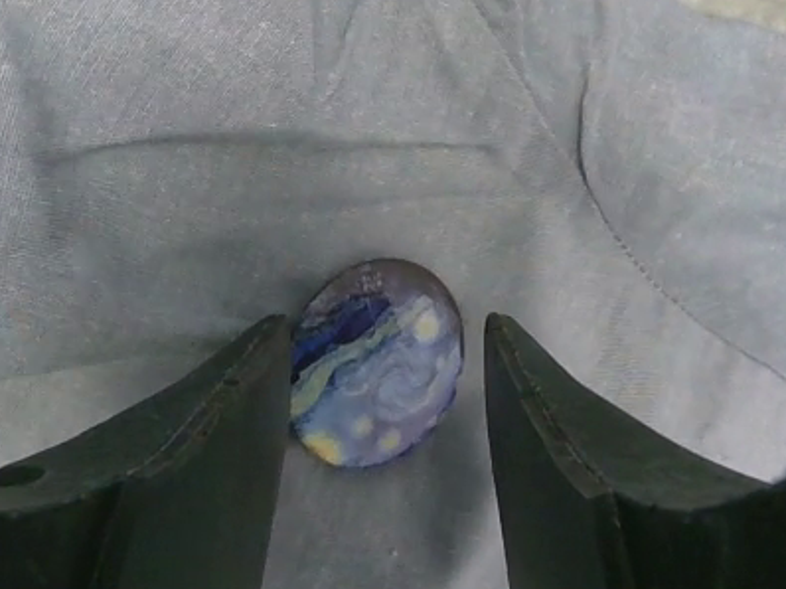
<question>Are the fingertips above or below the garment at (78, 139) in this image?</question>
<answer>below</answer>
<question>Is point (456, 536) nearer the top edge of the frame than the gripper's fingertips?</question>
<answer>no</answer>
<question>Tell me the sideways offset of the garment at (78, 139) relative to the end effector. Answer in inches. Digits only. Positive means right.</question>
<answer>-2.0</answer>
